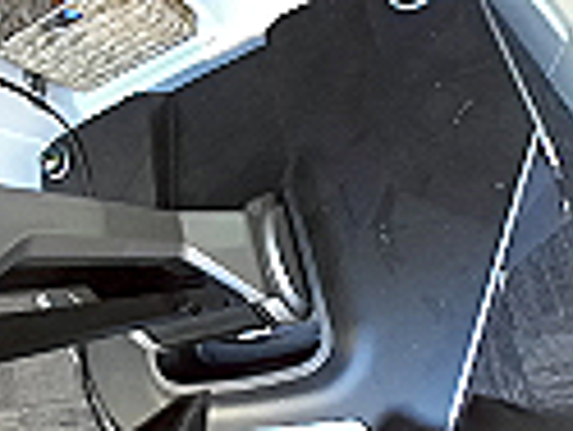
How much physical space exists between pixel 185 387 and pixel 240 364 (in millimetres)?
68

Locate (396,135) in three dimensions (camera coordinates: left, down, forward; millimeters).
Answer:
(-110, -80, 406)

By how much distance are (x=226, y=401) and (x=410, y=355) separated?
19.2 cm

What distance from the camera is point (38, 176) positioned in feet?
2.371

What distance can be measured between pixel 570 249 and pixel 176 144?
1.893 ft

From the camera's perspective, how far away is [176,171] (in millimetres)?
548

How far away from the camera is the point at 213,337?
1.299 feet

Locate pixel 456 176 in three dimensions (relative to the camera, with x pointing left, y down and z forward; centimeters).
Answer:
(-15.6, -3.6, 37.5)

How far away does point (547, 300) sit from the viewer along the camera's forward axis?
1.911ft

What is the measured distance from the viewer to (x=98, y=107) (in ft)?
2.726

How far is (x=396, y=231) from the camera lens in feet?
1.266

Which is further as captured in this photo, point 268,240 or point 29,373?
point 29,373

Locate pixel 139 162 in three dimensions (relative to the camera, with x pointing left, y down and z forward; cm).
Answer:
(20.0, -7.2, 53.8)

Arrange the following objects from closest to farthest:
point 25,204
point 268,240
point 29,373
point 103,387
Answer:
point 25,204
point 268,240
point 103,387
point 29,373

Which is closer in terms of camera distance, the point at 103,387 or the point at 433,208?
the point at 433,208

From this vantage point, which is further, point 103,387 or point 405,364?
point 103,387

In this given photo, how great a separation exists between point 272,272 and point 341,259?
91mm

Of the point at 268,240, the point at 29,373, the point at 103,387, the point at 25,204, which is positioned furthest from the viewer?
the point at 29,373

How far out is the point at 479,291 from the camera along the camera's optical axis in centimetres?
34.9

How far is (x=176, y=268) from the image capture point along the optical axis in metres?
0.282

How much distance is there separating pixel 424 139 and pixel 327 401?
10.48 inches

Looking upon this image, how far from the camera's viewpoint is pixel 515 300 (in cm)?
59.6

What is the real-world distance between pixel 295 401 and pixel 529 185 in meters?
0.291
